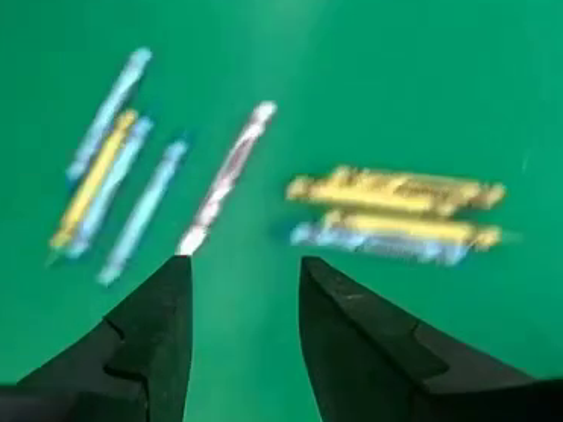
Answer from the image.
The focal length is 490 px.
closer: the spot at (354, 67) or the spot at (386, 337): The spot at (386, 337).
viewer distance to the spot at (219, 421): 227 millimeters.
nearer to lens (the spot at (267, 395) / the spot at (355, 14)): The spot at (267, 395).
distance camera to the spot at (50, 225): 245 millimeters.
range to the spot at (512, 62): 269 millimeters.
